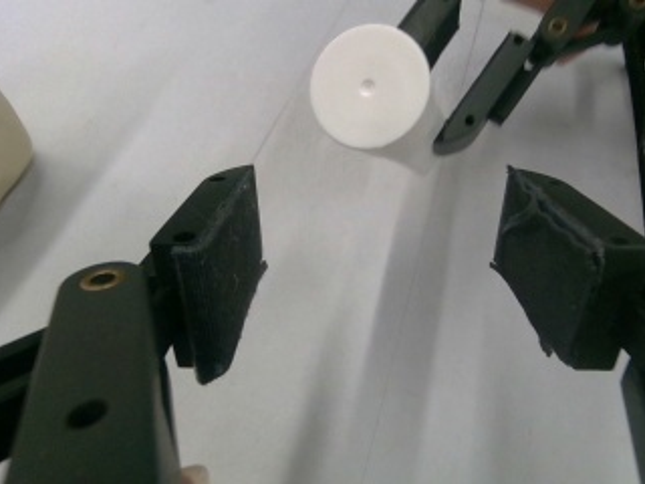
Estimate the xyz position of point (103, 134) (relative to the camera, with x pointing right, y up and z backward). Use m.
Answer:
(-0.110, 0.055, -0.229)

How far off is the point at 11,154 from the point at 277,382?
0.150m

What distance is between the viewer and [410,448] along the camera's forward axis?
15.5 centimetres

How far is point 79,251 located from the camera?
0.192 metres

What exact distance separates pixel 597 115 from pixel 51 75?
0.322 metres

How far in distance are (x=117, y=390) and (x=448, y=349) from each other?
0.144 m

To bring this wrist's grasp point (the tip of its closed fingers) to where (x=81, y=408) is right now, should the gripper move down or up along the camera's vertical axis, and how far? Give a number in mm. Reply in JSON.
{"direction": "down", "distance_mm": 25}

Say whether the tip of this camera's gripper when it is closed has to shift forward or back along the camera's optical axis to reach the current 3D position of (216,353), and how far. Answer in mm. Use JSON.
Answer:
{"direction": "back", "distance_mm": 18}

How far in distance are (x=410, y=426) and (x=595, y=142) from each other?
0.202 metres

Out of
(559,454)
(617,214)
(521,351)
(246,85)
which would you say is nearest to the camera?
(559,454)

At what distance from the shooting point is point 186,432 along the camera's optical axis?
15.5cm

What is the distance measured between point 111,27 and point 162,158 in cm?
11.7

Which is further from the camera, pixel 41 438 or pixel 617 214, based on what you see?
pixel 617 214

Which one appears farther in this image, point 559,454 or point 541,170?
point 541,170

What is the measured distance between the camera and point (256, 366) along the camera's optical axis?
16.9 centimetres

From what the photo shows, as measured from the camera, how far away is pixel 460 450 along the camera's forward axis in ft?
0.508

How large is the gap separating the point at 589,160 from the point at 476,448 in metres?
0.176

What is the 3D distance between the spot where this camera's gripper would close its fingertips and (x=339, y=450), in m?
0.091

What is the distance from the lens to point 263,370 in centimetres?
16.8

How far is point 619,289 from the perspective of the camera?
7.5 cm

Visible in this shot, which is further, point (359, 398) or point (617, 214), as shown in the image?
point (617, 214)

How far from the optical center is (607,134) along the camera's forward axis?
0.253 metres

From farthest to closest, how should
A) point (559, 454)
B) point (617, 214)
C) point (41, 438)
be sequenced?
point (617, 214)
point (559, 454)
point (41, 438)

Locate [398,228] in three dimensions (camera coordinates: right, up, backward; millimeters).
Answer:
(36, 6, -206)

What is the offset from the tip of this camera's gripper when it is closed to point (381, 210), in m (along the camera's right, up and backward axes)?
(0.017, 0.011, -0.105)

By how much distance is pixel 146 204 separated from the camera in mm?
206

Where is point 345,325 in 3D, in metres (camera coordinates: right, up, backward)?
(0.010, -0.034, -0.179)
